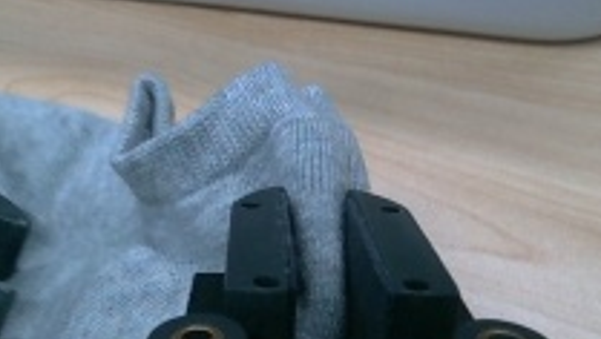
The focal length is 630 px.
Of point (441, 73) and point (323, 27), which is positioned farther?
point (323, 27)

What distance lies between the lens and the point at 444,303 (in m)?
0.073

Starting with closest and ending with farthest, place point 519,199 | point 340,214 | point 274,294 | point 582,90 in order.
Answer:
point 274,294
point 340,214
point 519,199
point 582,90

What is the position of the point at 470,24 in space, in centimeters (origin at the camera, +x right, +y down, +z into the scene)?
(4.9, -4.2, 19.0)

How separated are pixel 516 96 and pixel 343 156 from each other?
0.086m

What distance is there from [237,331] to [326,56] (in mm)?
141

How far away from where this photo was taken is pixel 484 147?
16.6 centimetres

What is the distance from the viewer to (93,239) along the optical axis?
0.152 m

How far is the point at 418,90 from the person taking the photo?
0.601 feet

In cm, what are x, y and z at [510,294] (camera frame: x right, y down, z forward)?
(4.6, 2.7, 13.7)

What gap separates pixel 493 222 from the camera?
5.91 inches

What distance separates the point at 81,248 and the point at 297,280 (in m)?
0.077

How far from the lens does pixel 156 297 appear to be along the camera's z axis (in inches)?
4.90

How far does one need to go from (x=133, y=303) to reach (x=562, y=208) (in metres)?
0.101

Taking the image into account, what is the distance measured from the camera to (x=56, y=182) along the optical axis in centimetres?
16.3

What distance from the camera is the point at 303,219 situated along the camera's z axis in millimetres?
101

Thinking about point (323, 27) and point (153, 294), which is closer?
point (153, 294)

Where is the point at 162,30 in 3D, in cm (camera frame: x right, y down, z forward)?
(-4.8, -4.8, 22.0)

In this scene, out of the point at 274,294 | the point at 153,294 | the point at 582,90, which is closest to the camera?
the point at 274,294

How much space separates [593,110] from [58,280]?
14.3 cm

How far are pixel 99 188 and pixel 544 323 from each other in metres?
0.111

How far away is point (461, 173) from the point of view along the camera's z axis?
0.161 meters

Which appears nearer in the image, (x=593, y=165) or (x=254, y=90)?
(x=254, y=90)
